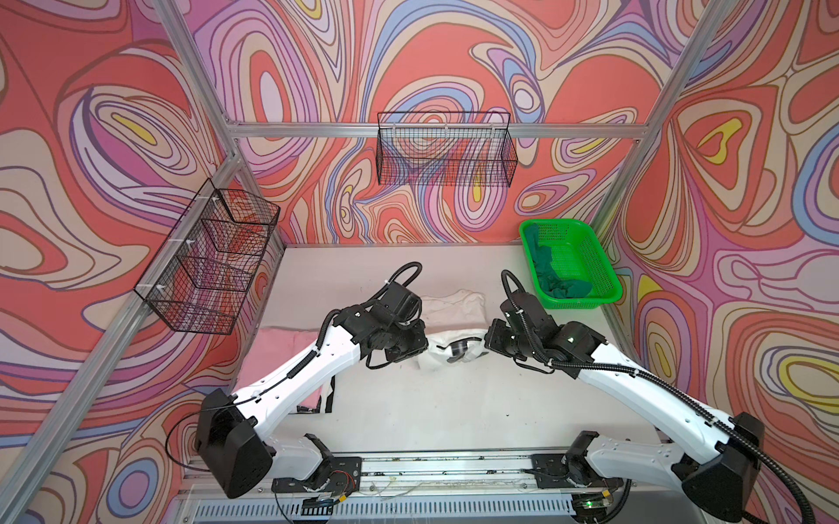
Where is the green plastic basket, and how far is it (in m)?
(561, 256), 1.215 m
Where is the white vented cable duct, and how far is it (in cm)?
(541, 508), 70.9 cm
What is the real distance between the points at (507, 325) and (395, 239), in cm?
70.1
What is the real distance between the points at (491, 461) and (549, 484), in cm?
13.3
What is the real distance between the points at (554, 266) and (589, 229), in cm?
19.2
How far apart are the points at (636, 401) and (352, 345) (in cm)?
42.9
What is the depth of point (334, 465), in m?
0.749
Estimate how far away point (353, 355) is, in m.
0.512
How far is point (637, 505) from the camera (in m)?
0.695
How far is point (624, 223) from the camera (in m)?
1.072
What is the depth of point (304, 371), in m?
0.459
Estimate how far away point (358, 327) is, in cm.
52.9
